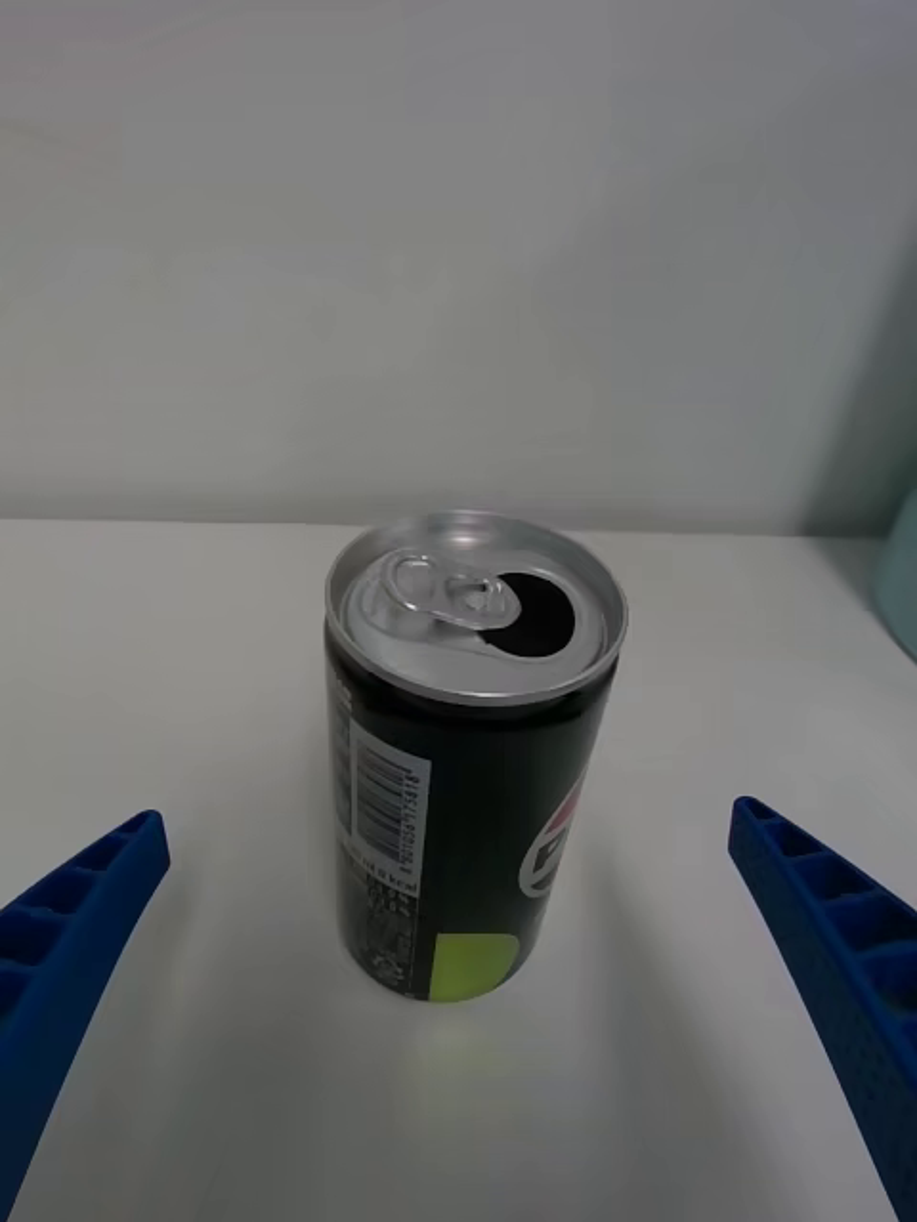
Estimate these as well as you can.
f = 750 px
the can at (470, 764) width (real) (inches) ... 1.9
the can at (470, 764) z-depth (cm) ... 11.8
